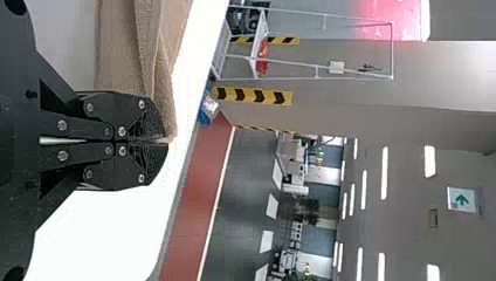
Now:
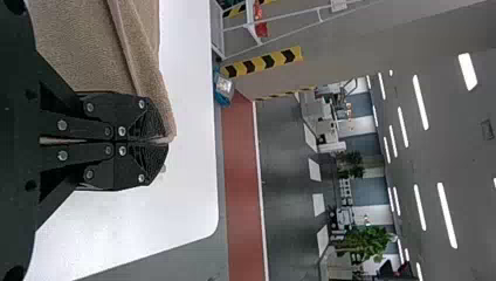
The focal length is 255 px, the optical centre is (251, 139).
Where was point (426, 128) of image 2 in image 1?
[383, 198]
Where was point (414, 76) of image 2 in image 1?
[385, 147]
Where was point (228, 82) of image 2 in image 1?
[215, 103]
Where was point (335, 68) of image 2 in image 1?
[318, 122]
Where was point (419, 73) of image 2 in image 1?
[389, 145]
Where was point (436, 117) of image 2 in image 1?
[395, 191]
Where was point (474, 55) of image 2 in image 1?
[438, 150]
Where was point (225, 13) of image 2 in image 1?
[233, 38]
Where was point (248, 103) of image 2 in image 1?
[228, 127]
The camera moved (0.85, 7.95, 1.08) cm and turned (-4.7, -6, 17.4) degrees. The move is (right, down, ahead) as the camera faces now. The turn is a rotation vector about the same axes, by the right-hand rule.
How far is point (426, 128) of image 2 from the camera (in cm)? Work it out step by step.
Same point in image 1: (383, 198)
Lens distortion: small
Without the rotation = (383, 198) rotated by (4.7, 6, -17.4) degrees = (427, 131)
Shift in y = 131 - 128 = 3 px, too small to triangulate
Depth: about 559.4 cm
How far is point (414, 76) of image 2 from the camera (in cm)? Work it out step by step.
Same point in image 1: (385, 147)
Lens distortion: small
Without the rotation = (385, 147) rotated by (4.7, 6, -17.4) degrees = (415, 79)
Shift in y = 79 - 76 = 3 px, too small to triangulate
Depth: about 595.7 cm
